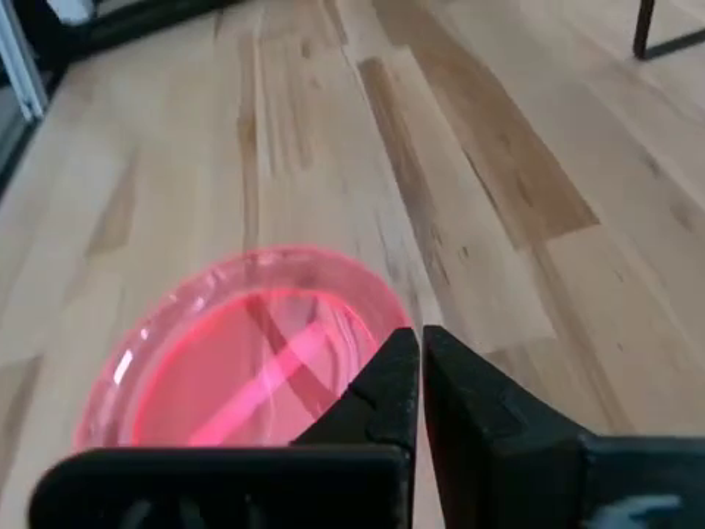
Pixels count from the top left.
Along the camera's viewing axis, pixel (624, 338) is 19.0 centimetres out.
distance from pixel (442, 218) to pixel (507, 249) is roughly 4.1 centimetres
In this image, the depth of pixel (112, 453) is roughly 3.6 centimetres.
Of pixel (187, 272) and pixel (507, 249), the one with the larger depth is pixel (187, 272).
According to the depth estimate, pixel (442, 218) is 25.7 centimetres from the camera.
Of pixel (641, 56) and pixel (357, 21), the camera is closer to pixel (641, 56).
